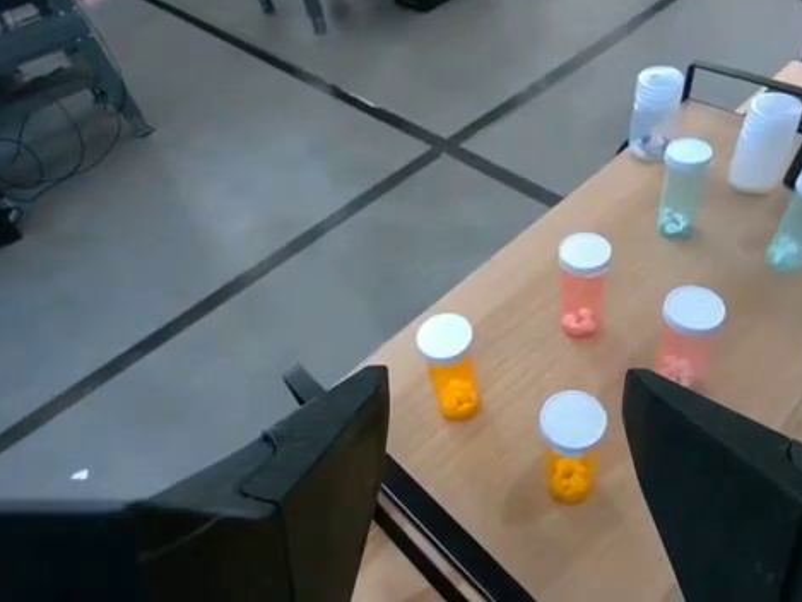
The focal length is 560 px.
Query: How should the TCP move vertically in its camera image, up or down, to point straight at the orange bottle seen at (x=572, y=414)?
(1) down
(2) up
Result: 1
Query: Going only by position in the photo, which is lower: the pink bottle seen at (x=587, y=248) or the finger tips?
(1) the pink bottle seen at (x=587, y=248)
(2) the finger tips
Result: 2
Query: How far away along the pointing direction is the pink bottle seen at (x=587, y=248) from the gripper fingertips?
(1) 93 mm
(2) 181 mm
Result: 2
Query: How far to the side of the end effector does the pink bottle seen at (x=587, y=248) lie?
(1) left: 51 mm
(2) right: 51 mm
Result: 2
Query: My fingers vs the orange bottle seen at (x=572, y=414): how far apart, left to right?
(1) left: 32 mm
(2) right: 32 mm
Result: 2
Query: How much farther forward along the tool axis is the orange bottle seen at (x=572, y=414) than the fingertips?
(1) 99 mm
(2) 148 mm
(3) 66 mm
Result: 1
